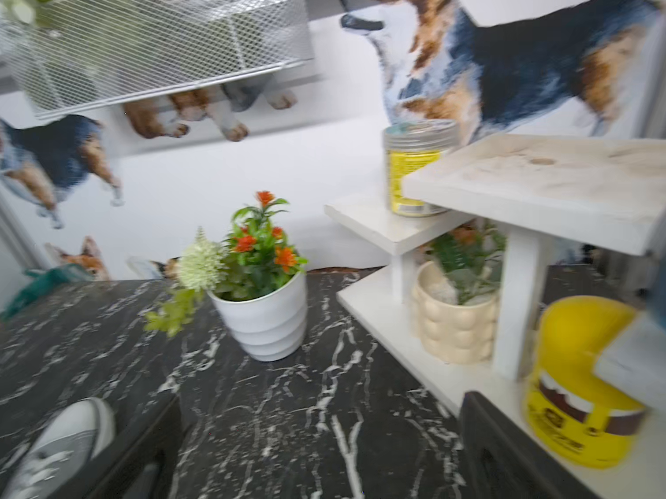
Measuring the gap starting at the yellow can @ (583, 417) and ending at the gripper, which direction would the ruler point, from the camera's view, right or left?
left
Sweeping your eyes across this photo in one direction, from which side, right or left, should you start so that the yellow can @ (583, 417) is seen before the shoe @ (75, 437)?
right
